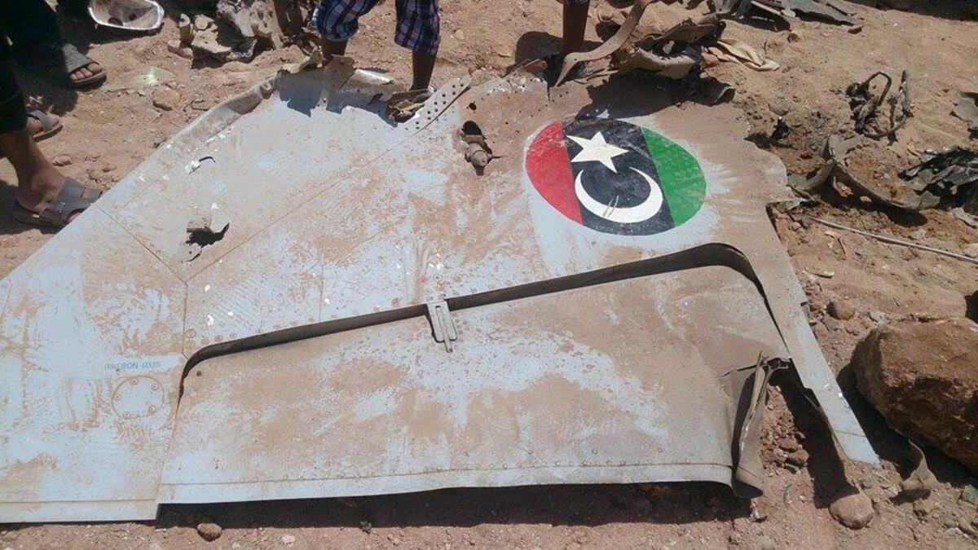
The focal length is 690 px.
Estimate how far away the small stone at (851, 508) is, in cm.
205.9
